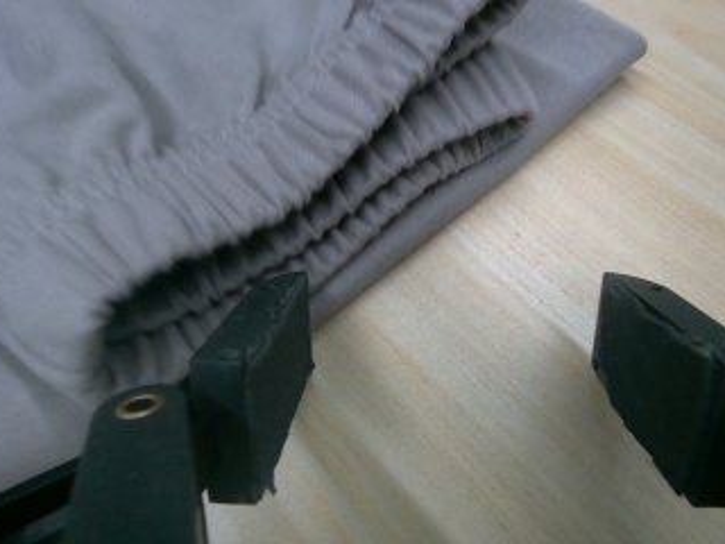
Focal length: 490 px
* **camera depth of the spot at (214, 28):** 0.136m.
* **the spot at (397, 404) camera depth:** 0.106m.
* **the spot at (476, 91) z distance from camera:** 0.113m.
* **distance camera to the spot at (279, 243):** 0.112m.
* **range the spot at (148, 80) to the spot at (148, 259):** 0.058m.
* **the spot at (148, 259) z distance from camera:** 0.094m.
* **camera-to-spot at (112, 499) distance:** 0.051m.
